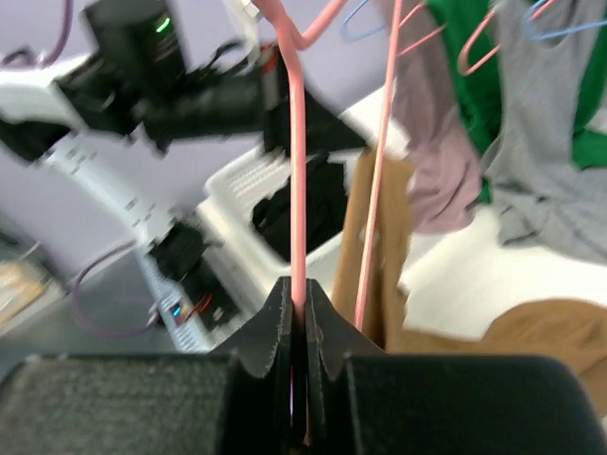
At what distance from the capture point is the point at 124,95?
334 mm

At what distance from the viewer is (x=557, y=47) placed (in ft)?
1.567

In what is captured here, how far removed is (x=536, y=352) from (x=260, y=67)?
418 mm

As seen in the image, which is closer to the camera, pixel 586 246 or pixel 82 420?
pixel 82 420

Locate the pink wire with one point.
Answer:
[297, 142]

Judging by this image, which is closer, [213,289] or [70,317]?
[213,289]

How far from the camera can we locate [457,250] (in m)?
0.597

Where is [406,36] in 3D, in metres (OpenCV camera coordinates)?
(0.141, -0.263, 0.536)

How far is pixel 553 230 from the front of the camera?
53.6cm

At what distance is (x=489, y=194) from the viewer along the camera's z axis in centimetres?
62.7

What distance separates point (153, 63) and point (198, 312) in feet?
1.538

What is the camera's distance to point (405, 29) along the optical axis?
1.728 ft

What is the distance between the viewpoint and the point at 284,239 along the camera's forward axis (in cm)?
65.3

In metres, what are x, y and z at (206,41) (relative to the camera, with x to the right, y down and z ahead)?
(-0.201, -0.387, 0.809)

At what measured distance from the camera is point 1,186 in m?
0.725

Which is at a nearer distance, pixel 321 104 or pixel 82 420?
pixel 82 420

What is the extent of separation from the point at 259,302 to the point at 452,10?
1.646 ft

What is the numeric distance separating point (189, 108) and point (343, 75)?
0.783 m
